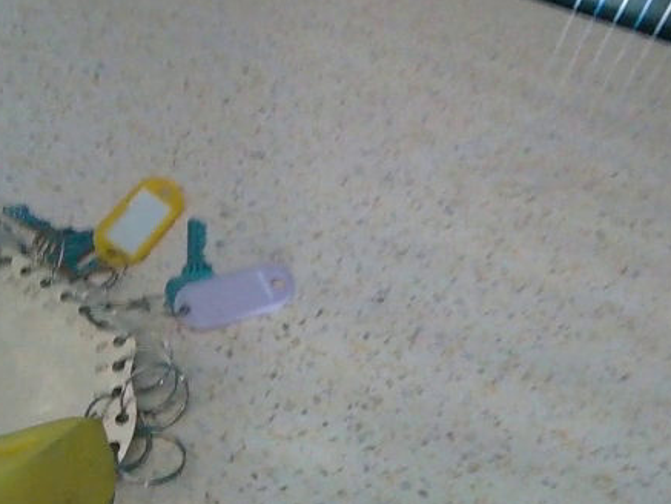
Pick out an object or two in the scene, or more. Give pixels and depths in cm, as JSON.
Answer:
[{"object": "lilac tag", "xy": [235, 295], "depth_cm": 25.3}, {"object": "teal key", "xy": [191, 252], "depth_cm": 26.6}, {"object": "yellow tag", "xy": [138, 218], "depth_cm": 26.8}]

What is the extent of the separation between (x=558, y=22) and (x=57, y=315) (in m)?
0.414

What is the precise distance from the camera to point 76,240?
0.847ft

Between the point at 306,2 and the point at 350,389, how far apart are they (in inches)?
11.55

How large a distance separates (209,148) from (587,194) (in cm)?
20.8

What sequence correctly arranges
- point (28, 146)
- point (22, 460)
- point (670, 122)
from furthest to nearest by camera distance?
point (670, 122)
point (28, 146)
point (22, 460)

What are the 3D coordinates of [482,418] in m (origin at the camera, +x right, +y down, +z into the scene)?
(0.058, 0.065, 0.233)

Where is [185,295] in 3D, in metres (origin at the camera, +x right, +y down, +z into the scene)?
(-0.060, 0.017, 0.249)

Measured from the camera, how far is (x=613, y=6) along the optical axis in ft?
1.586

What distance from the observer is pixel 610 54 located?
43.9 centimetres

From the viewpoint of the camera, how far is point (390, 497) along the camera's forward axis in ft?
0.691

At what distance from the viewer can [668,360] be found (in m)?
0.262

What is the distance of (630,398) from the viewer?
0.246 meters

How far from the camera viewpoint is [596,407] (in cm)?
24.2

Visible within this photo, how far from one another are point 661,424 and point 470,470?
0.291 ft

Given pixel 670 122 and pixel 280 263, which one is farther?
pixel 670 122

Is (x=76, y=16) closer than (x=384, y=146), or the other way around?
(x=384, y=146)

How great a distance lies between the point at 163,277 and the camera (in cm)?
25.7
